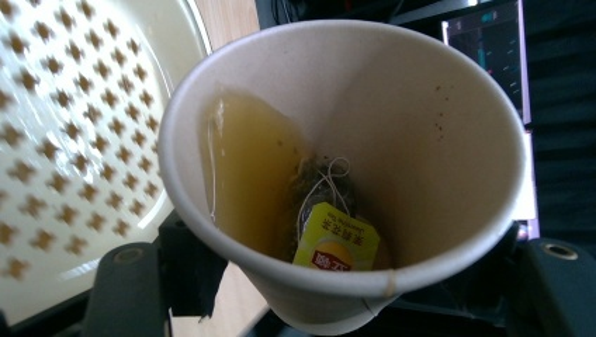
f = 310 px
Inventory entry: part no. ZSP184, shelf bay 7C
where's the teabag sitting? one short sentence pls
The teabag is inside the cup.
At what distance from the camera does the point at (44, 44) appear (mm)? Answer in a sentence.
Seen from the camera, the point at (44, 44) lies at a depth of 115 millimeters.
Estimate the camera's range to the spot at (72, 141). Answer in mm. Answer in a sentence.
From where the picture was taken, the spot at (72, 141) is about 121 millimeters away.
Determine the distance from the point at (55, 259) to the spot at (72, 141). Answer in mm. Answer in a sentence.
The point at (55, 259) and the spot at (72, 141) are 45 millimeters apart.
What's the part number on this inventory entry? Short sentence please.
The part number is ZSP184.
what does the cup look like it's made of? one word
Paper
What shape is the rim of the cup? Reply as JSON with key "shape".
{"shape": "round"}
